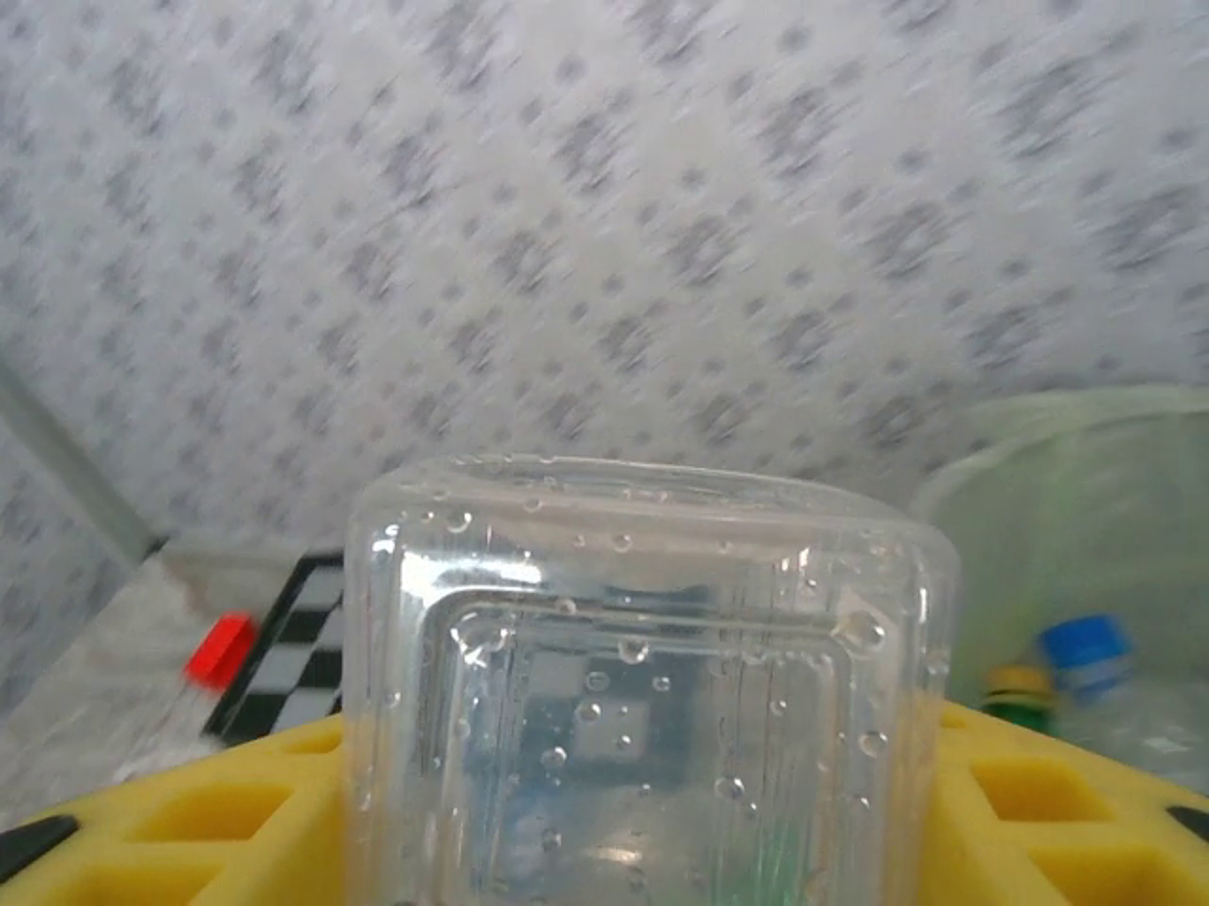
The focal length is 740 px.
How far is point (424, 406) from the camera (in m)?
0.590
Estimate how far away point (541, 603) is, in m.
0.066
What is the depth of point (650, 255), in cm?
45.3
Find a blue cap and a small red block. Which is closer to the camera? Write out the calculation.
Blue cap: pixel (1089, 640), depth ≈ 31.7 cm
Small red block: pixel (220, 655), depth ≈ 61.9 cm
Comparison: 31.7 < 61.9
Closer to the camera: blue cap
